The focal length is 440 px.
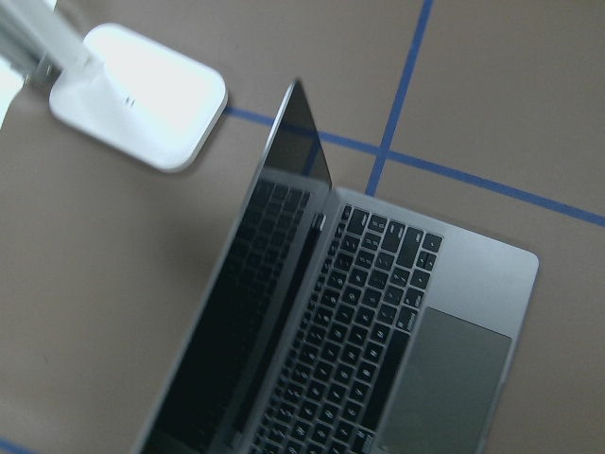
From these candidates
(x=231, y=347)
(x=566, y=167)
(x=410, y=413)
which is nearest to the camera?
(x=231, y=347)

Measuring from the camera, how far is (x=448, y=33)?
473 millimetres

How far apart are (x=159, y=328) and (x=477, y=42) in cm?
44.4

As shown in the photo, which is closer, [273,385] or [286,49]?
[273,385]

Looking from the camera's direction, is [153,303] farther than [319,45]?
No

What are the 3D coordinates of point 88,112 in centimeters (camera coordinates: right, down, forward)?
(-22.3, -12.1, 45.6)

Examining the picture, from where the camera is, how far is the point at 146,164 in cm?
45.1

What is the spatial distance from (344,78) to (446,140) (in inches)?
4.95

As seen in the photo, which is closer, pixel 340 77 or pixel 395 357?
pixel 395 357

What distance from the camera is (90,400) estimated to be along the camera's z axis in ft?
1.350

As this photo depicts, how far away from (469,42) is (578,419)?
0.391 meters

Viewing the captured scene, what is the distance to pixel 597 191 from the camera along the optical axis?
17.45 inches

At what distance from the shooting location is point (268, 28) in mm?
476

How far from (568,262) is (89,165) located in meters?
0.493

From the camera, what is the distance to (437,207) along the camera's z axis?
0.441 metres

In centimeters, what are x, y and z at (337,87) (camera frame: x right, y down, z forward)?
(3.7, -15.0, 46.5)

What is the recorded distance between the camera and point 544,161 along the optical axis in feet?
1.473

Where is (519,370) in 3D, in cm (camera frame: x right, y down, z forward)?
(20.5, 13.4, 41.4)

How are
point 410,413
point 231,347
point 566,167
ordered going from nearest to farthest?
point 231,347 < point 410,413 < point 566,167

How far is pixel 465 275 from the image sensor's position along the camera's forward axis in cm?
42.5

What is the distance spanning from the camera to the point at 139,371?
41.6cm

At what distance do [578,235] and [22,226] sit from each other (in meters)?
0.557

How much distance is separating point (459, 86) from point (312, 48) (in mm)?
162
